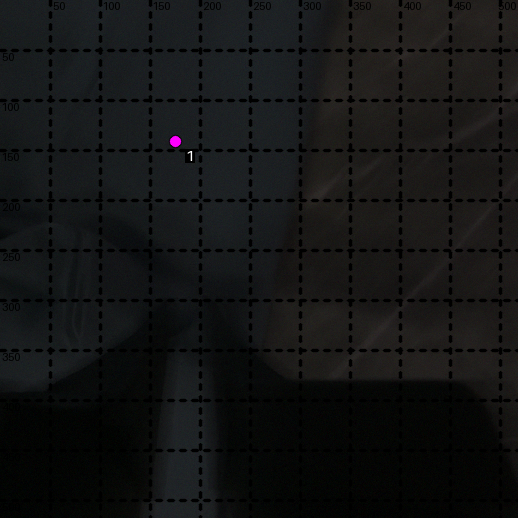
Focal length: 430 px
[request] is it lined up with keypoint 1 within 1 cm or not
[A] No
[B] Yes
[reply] A
